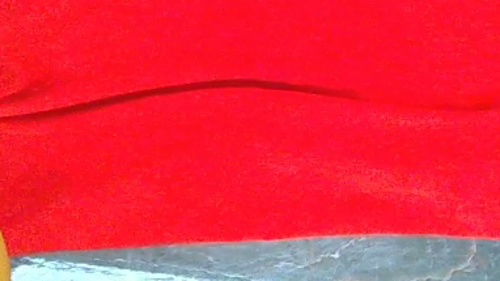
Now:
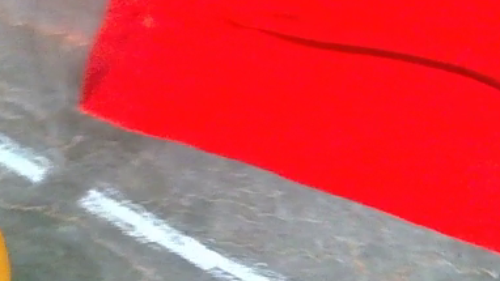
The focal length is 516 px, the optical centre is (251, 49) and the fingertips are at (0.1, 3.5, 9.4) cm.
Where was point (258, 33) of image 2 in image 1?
out of view
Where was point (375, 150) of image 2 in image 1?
[166, 189]
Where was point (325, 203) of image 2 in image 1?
[137, 257]
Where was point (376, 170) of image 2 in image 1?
[176, 206]
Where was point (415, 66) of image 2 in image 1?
[171, 95]
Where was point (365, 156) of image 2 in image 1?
[159, 197]
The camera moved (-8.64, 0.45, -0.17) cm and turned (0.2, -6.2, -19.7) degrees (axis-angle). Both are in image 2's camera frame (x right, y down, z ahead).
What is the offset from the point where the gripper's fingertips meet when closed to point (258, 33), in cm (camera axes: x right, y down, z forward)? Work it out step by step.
Same point in image 1: out of view, so can't triangulate
Depth ≈ 21.2 cm
Right of the camera = (x − centre x) × depth ÷ focal length = (258 − 251) × 21.2 ÷ 516 = 0.3 cm
Down from the camera = (y − centre y) × depth ÷ focal length = (33 − 49) × 21.2 ÷ 516 = -0.7 cm
Offset = (right, down, depth) − fingertips = (0.3, -0.7, 21.2) − (0.1, 3.5, 9.4) = (0.2, -4.2, 11.8) cm
Between the fingers? no
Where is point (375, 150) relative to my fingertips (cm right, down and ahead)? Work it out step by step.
Same point in image 1: (166, 189)
Lens distortion: small
Corrected for the turn = (166, 189) rotated by (-0.2, 6.2, 19.7) degrees = (180, 162)
Shift in x = 180 − 375 = -195 px
Pixels from centre = 180 − 251 = -71 px
Depth = (focal length × move right − pixels from centre × move ahead) ÷ shift = (516 × (-8.64) − (-71) × (-0.17)) ÷ (-195) = (-4458.24 − 12.07) ÷ (-195) = -4470.31 ÷ (-195) = 22.9 cm
Right of the camera = (x − centre x) × depth ÷ focal length = (375 − 251) × 22.9 ÷ 516 = 5.5 cm
Down from the camera = (y − centre y) × depth ÷ focal length = (150 − 49) × 22.9 ÷ 516 = 4.5 cm
Offset = (right, down, depth) − fingertips = (5.5, 4.5, 22.9) − (0.1, 3.5, 9.4) = (5.4, 1.0, 13.5) cm
Between the fingers? no
